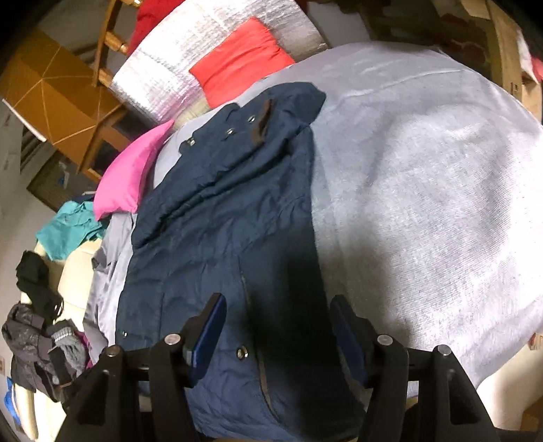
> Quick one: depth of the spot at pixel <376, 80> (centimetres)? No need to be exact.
26 cm
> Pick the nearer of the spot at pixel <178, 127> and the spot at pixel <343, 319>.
The spot at pixel <343, 319>
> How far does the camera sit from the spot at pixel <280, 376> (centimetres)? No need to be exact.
13 cm
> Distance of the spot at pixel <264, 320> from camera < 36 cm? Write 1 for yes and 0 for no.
1
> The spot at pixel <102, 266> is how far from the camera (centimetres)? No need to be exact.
68 cm
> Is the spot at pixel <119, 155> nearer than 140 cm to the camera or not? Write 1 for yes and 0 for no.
1
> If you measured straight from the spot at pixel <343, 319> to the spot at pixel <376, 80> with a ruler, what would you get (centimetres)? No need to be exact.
35 cm
